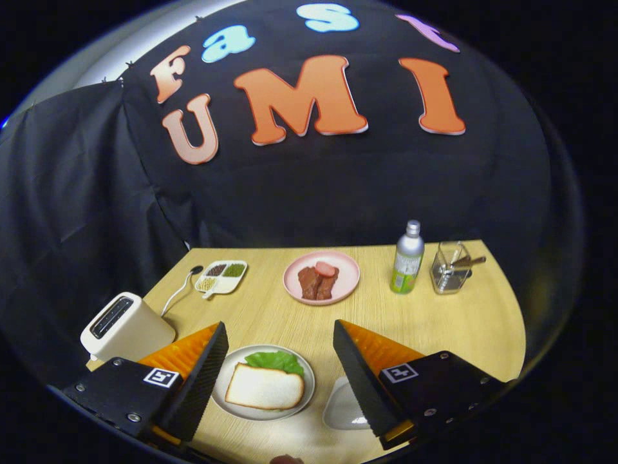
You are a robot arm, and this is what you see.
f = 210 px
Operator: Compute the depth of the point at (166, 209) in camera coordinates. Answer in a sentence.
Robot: Seen from the camera, the point at (166, 209) lies at a depth of 0.941 m.
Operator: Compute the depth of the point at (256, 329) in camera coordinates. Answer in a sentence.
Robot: Seen from the camera, the point at (256, 329) lies at a depth of 0.426 m.
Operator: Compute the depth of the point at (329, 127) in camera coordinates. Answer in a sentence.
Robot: Seen from the camera, the point at (329, 127) lies at a depth of 0.549 m.
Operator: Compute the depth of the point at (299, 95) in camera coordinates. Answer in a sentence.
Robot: Seen from the camera, the point at (299, 95) lies at a depth of 0.501 m.
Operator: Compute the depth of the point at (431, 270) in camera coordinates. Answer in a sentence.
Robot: Seen from the camera, the point at (431, 270) lies at a depth of 0.481 m.
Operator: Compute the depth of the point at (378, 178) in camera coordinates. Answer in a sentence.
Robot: Seen from the camera, the point at (378, 178) lies at a depth of 0.606 m.
